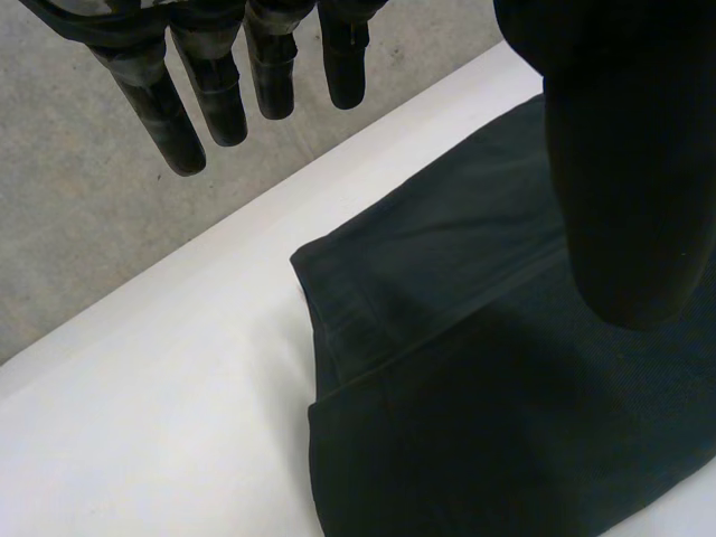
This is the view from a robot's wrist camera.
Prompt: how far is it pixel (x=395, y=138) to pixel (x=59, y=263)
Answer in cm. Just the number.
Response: 49.9

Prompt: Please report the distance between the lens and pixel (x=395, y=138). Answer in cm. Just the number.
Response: 62.7

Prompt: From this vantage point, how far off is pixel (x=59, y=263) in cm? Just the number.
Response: 60.0

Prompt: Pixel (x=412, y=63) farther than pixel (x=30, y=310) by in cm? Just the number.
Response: 12.6

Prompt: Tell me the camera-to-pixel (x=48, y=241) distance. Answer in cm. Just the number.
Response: 58.7

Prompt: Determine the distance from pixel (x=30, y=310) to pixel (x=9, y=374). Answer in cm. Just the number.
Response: 9.2

